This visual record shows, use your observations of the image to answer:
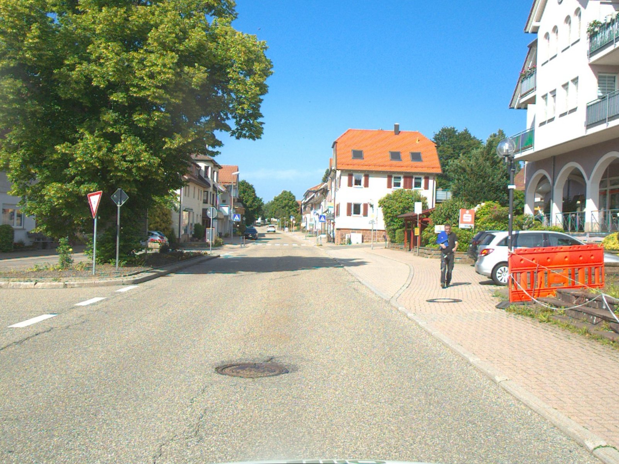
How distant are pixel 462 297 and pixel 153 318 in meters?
7.52

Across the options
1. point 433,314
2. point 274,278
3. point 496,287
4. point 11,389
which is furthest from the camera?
point 274,278

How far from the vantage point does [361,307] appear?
42.9ft

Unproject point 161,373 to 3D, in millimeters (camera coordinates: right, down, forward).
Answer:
(-1635, 1486, 6872)

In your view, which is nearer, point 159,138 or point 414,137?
point 159,138

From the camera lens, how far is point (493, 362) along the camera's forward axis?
7.49 meters

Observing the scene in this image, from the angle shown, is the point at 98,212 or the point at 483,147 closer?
the point at 98,212

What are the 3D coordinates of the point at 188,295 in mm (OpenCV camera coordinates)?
(-2996, 1504, 15404)

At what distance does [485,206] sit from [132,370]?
28.4 meters

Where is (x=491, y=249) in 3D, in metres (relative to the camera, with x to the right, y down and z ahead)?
(5.16, 0.47, 17.80)

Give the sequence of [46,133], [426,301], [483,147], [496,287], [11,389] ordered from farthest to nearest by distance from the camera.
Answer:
[483,147] > [46,133] > [496,287] > [426,301] > [11,389]

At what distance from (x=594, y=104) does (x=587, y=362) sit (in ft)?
71.0

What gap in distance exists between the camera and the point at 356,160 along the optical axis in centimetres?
6504

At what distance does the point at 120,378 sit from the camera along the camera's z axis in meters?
6.75

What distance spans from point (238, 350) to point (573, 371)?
4087 mm

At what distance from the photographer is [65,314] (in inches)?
466

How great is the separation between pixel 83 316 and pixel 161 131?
9672mm

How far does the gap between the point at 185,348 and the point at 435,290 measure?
10.3 metres

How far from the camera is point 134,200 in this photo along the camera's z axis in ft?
70.9

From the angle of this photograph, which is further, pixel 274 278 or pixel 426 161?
pixel 426 161

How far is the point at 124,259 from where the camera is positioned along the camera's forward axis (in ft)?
71.9

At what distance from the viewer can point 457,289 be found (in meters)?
17.9

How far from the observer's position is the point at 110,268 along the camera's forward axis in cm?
2135
